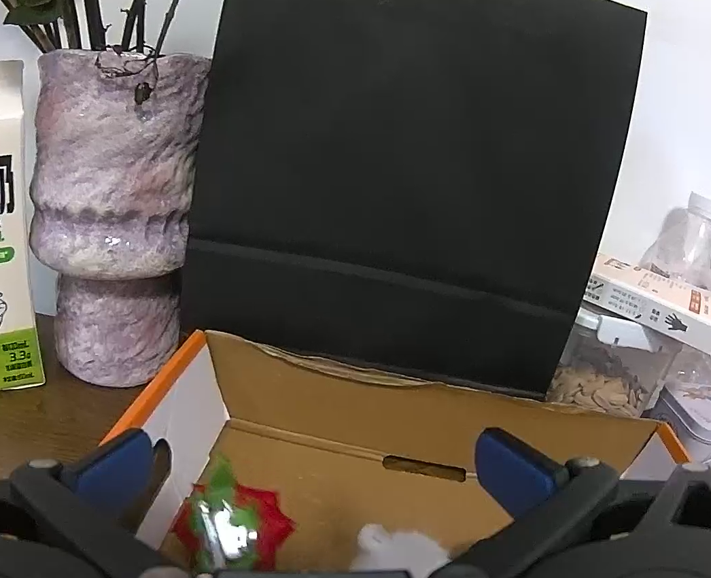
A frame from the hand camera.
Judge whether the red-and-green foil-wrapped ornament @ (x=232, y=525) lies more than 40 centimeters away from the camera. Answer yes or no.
No

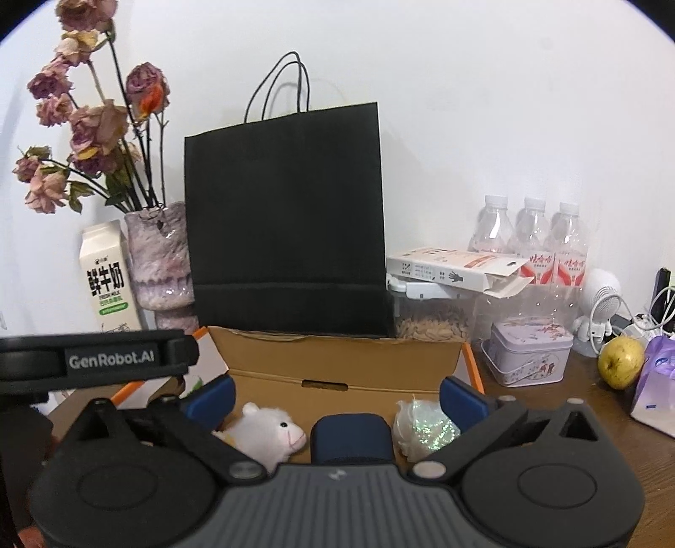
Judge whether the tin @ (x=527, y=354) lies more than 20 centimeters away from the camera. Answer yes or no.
Yes

